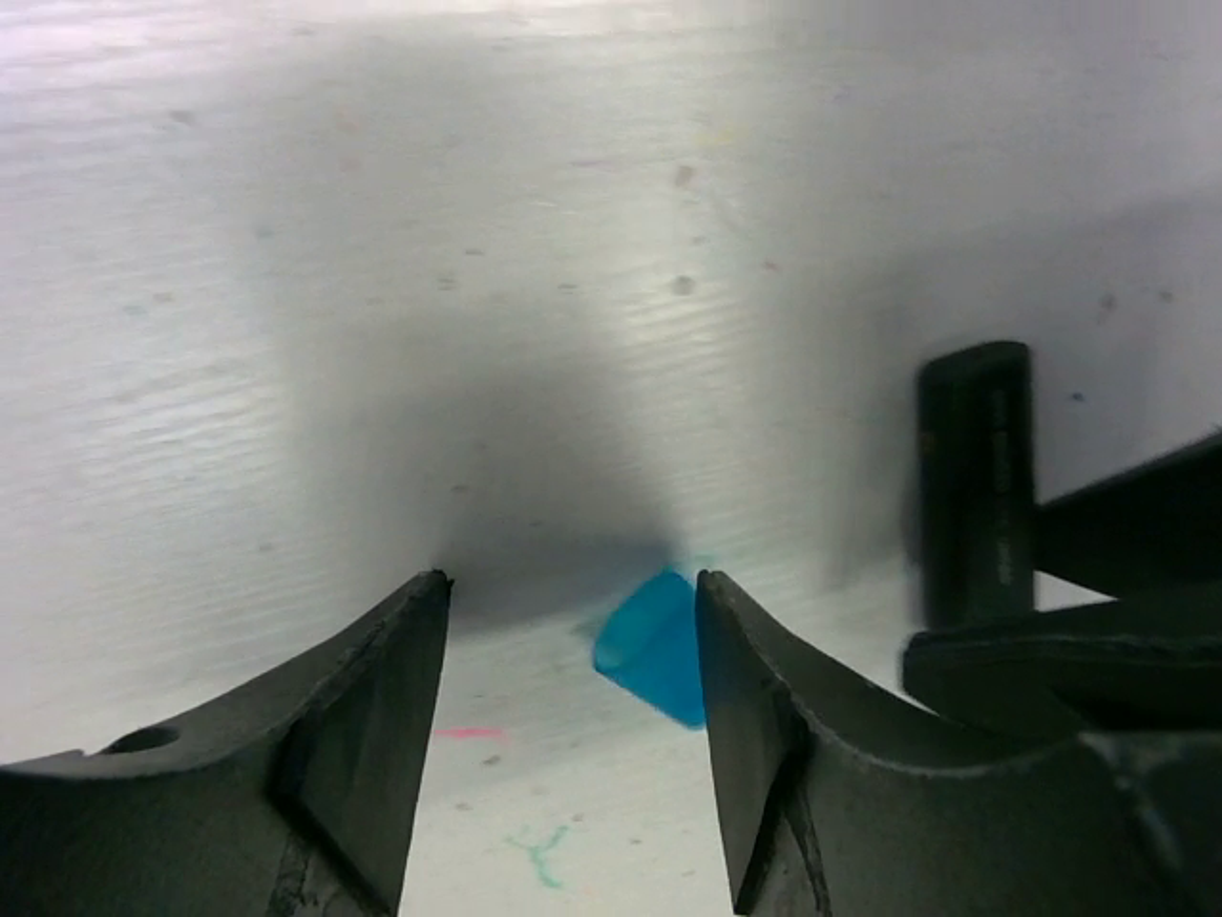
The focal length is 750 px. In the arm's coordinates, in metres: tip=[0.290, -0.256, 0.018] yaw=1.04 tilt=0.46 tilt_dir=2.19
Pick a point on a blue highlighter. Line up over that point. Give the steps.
Blue highlighter: pixel (646, 650)
Where the gripper would land: (574, 563)
Gap right in the picture ≈ 0.014 m
Gap up in the picture ≈ -0.017 m
Picture right, in the arm's axes = (cos(yaw), sin(yaw)) = (cos(1.04), sin(1.04)) = (0.506, 0.862)
Picture up, in the arm's axes = (-sin(yaw), cos(yaw)) = (-0.862, 0.506)
Move = gap right × picture right + gap up × picture up = 0.014 × (0.506, 0.862) + (-0.017) × (-0.862, 0.506) = (0.022, 0.003) m
Goal = tip + move = (0.290, -0.256) + (0.022, 0.003) = (0.312, -0.253) m
Length of the move = √(0.022² + 0.003²) = 0.022 m
Lined up before moving (within 0.02 m)? 0.022 ≥ 0.02, so no
